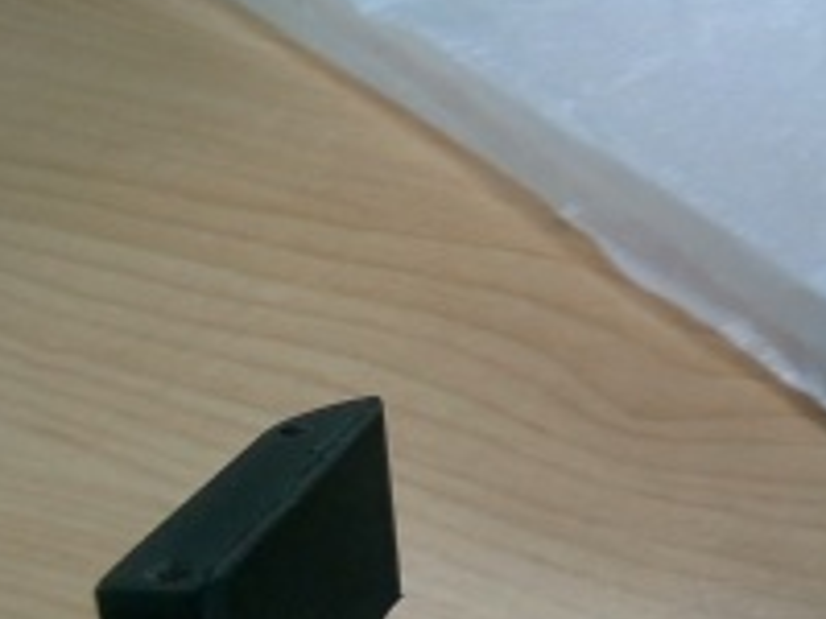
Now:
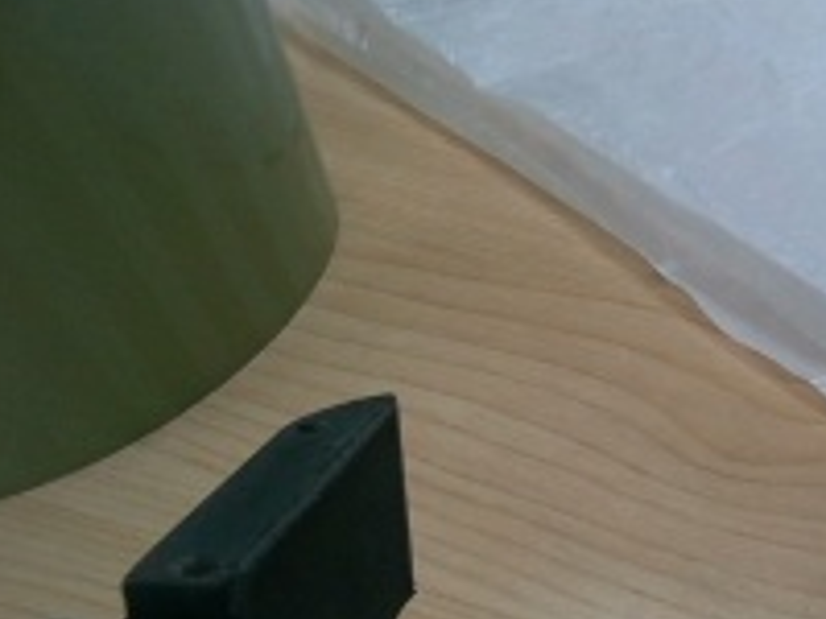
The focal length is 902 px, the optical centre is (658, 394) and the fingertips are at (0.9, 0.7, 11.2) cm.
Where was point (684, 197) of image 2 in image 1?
[586, 133]
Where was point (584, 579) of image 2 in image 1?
[479, 548]
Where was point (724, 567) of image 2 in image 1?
[629, 530]
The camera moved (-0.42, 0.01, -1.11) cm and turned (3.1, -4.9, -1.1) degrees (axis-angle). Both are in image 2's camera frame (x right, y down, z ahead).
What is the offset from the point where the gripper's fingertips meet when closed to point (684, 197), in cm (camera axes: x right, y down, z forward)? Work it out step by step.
Match in image 1: (586, 133)
Lens distortion: small
Without the rotation = (586, 133) rotated by (-3.1, 4.9, 1.1) degrees = (668, 185)
Parallax in x = 668 - 684 = -16 px
Pixels from centre = 668 - 658 = 10 px
Depth = (focal length · move right - pixels from centre · move ahead) / parallax = (902 · (-0.42) - 10 · (-1.11)) / (-16) = (-378.84 - (-11.1)) / (-16) = -367.74 / (-16) = 23.0 cm
Right of the camera = (x - centre x) · depth / focal length = (684 - 658) · 23.0 / 902 = 0.7 cm
Down from the camera = (y - centre y) · depth / focal length = (197 - 394) · 23.0 / 902 = -5.0 cm
Offset = (right, down, depth) - fingertips = (0.7, -5.0, 23.0) - (0.9, 0.7, 11.2) = (-0.2, -5.7, 11.8) cm
Between the fingers? no
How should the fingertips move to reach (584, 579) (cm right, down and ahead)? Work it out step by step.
Match in image 1: (479, 548)
Lens distortion: small
Without the rotation = (479, 548) rotated by (-3.1, 4.9, 1.1) degrees = (553, 594)
Parallax in x = 553 - 584 = -31 px
Pixels from centre = 553 - 658 = -105 px
Depth = (focal length · move right - pixels from centre · move ahead) / parallax = (902 · (-0.42) - (-105) · (-1.11)) / (-31) = (-378.84 - 116.55) / (-31) = -495.39 / (-31) = 16.0 cm
Right of the camera = (x - centre x) · depth / focal length = (584 - 658) · 16.0 / 902 = -1.3 cm
Down from the camera = (y - centre y) · depth / focal length = (579 - 394) · 16.0 / 902 = 3.3 cm
Offset = (right, down, depth) - fingertips = (-1.3, 3.3, 16.0) - (0.9, 0.7, 11.2) = (-2.2, 2.6, 4.8) cm
Between the fingers? no
